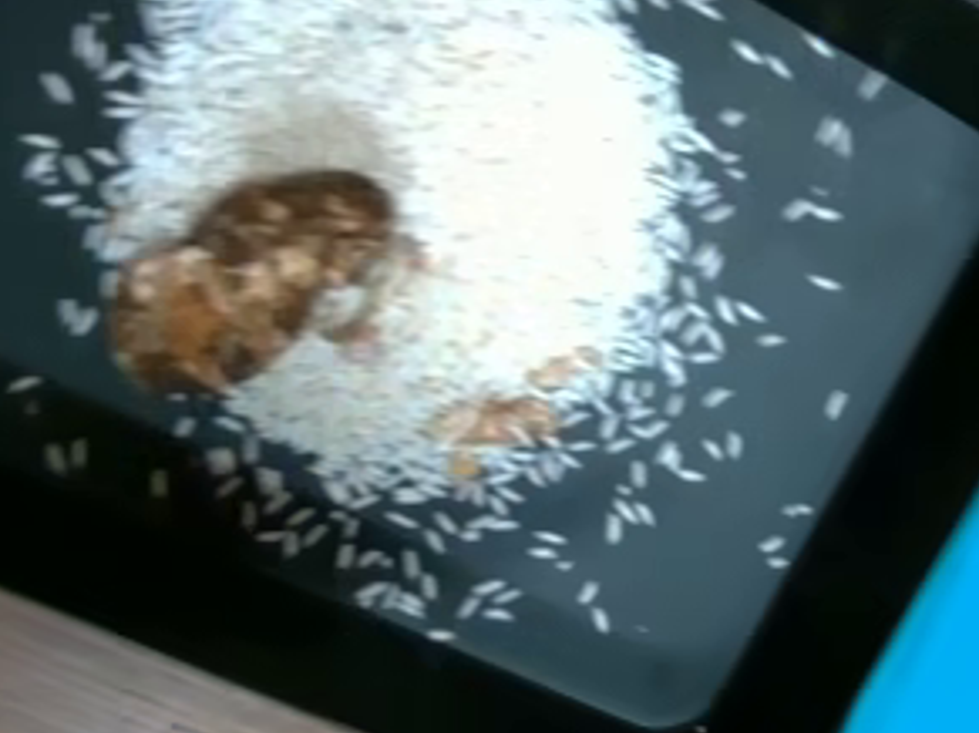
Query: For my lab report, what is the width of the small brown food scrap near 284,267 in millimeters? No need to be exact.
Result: Roughly 33 mm.
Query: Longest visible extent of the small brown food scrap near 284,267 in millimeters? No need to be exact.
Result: Roughly 63 mm.
